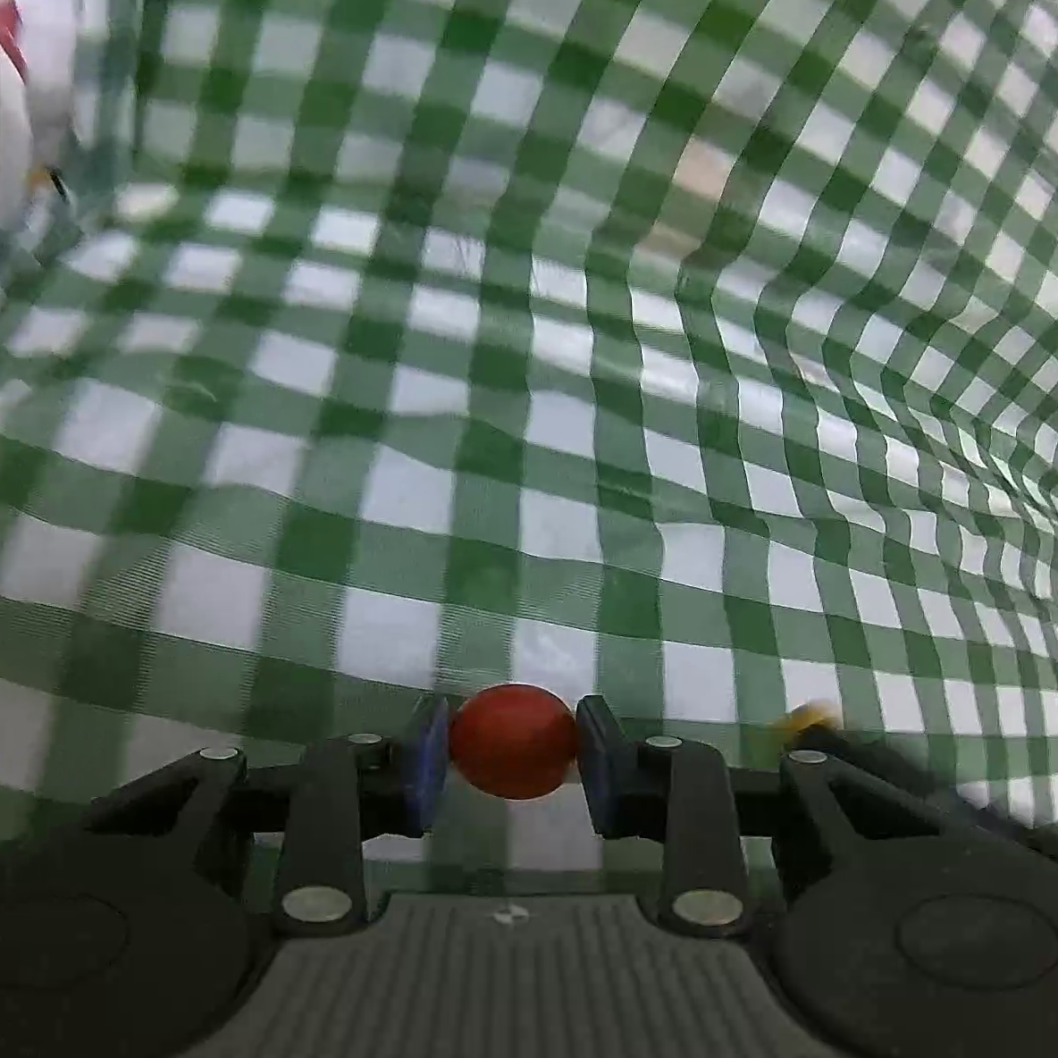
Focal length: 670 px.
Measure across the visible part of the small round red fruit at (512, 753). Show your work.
Actual size ~ 2.6 cm
Edge pixels: (512, 684), (512, 800)
Size in the image = 800 - 684 = 116 px
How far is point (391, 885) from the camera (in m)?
0.178
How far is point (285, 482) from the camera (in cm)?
22.9
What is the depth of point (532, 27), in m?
0.267
